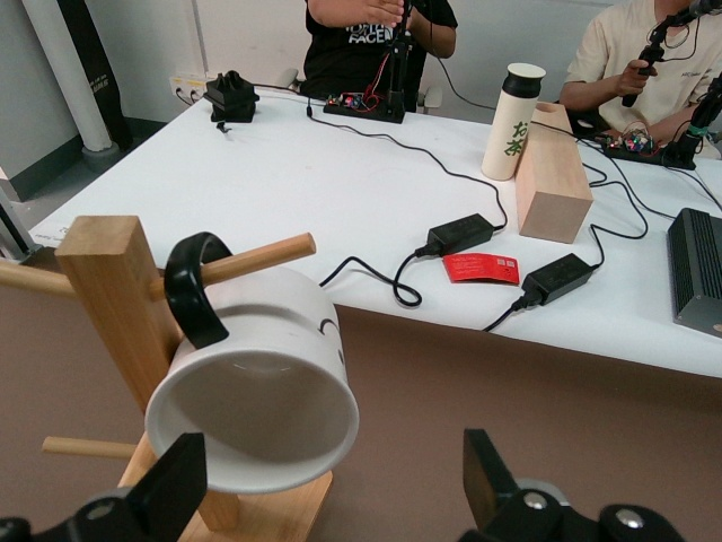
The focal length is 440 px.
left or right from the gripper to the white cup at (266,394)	left
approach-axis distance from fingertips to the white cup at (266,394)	9.6 cm
